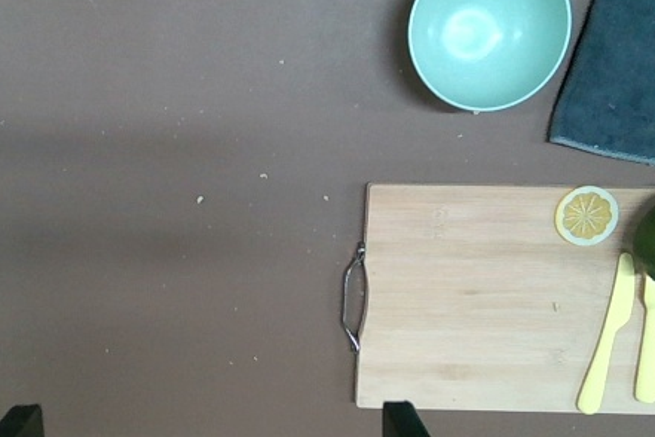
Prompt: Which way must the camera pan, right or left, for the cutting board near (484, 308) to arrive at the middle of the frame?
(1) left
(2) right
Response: 2

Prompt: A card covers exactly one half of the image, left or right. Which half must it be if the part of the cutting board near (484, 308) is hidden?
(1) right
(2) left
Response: 1

